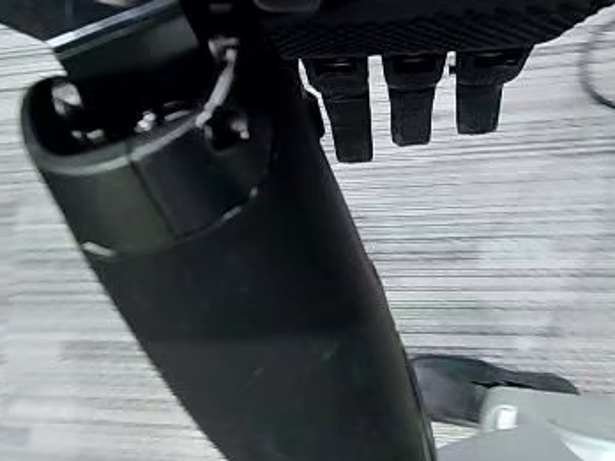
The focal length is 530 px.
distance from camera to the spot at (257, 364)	3.3 inches
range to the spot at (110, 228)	2.7 inches
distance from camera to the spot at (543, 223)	23.0 inches
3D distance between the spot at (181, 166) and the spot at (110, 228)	0.5 inches
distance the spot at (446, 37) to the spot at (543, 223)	22.5 inches
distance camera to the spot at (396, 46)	2.9 inches
